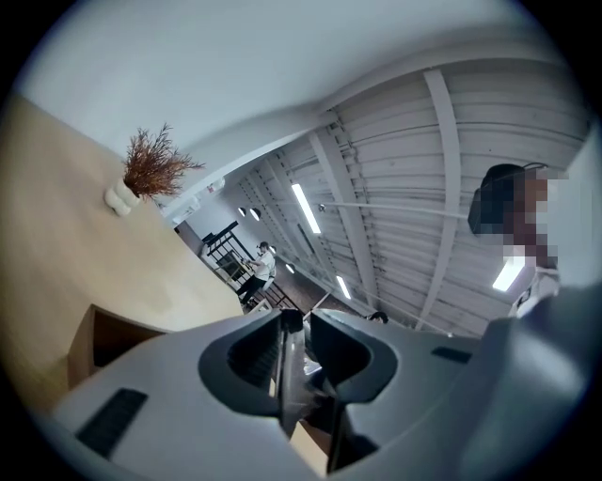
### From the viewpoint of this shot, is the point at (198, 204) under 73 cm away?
no

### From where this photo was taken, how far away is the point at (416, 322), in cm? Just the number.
277.1

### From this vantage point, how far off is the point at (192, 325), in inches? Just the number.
10.5

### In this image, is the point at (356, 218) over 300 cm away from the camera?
no

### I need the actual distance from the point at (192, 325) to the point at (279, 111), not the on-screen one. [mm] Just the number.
1591

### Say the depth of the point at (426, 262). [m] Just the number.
1.829

